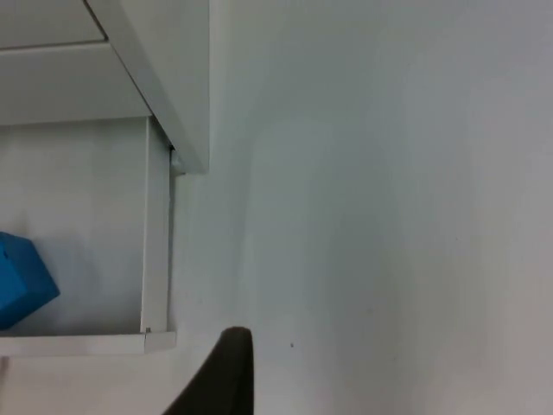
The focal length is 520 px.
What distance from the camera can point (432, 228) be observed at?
1.334 ft

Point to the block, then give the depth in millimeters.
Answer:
(21, 282), 365 millimeters

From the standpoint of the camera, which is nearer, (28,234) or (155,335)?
(155,335)

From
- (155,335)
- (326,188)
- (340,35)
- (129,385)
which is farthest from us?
(340,35)

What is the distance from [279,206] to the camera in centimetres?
42.2

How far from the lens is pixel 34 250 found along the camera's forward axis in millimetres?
413

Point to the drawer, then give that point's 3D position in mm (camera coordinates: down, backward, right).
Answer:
[155,260], at (28, -387, -88)

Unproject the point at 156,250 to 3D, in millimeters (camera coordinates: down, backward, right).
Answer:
(20, -389, -88)

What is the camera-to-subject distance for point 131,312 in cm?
40.2

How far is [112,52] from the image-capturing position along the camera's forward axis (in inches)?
11.14

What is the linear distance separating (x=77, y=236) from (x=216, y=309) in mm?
130

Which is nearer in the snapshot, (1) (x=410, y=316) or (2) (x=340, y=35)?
(1) (x=410, y=316)

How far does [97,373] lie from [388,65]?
1.127ft

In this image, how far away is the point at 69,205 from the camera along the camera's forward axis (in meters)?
0.43

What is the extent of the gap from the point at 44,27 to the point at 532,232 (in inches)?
13.87

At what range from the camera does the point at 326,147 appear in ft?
1.43

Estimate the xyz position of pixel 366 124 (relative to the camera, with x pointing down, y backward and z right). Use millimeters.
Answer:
(-82, -441, 76)

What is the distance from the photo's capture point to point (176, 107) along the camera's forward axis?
1.125 feet

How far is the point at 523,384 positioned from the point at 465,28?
29.9 centimetres
